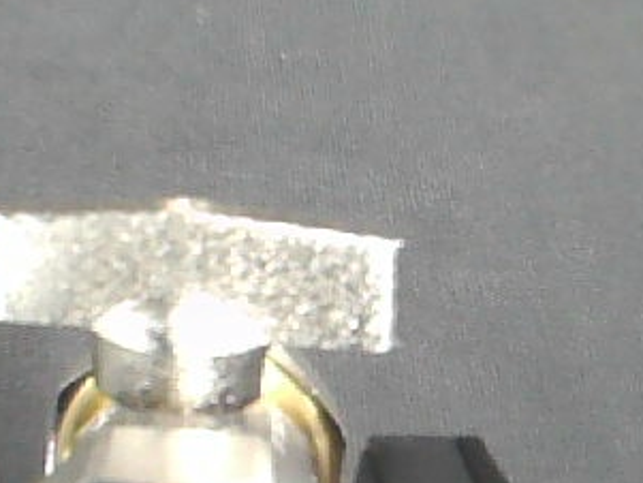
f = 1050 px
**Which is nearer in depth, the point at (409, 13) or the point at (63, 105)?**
point at (63, 105)

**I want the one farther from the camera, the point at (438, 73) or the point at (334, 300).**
point at (438, 73)

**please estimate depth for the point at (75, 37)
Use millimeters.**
418

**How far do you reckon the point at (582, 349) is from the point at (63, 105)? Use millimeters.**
209

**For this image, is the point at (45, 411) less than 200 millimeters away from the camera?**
No.

